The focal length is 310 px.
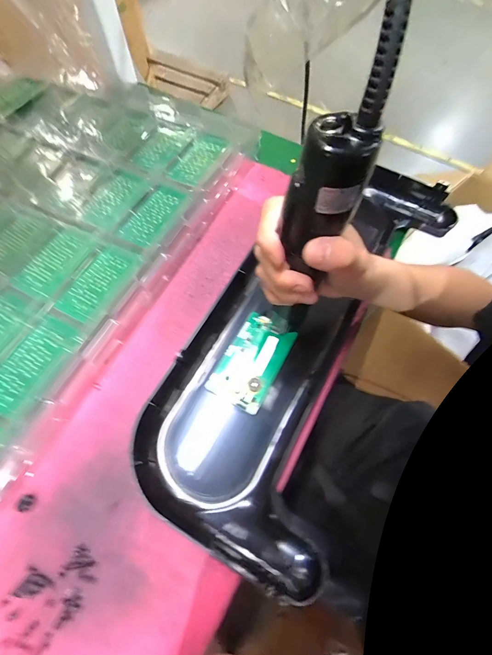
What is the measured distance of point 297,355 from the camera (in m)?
0.45

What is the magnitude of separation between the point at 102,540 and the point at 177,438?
10.9 cm

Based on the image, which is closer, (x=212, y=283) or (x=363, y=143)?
(x=363, y=143)

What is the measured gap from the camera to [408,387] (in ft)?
2.29

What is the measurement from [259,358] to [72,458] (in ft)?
0.72

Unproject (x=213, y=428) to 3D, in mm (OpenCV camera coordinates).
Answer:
(-35, 107, 323)

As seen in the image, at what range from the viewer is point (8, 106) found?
487 mm

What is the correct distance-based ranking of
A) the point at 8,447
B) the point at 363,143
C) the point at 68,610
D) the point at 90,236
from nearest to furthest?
1. the point at 363,143
2. the point at 68,610
3. the point at 8,447
4. the point at 90,236

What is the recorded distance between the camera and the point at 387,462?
44.5cm

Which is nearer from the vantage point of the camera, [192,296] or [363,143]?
[363,143]

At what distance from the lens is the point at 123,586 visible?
269 mm

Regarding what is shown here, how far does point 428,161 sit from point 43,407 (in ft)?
6.23

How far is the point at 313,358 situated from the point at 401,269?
194mm

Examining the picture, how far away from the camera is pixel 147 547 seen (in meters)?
0.28

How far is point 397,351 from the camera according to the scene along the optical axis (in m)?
0.68

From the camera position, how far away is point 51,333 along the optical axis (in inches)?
13.37

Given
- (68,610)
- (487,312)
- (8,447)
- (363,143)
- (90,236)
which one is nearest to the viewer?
(363,143)

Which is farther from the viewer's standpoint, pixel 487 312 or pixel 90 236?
pixel 90 236

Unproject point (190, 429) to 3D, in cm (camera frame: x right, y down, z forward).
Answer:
(-5.8, 10.6, 31.6)

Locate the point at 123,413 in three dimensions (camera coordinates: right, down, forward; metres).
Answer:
(-0.134, 0.094, 0.334)

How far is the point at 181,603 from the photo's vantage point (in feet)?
0.88

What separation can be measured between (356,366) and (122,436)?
577mm

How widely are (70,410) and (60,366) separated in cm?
4.8
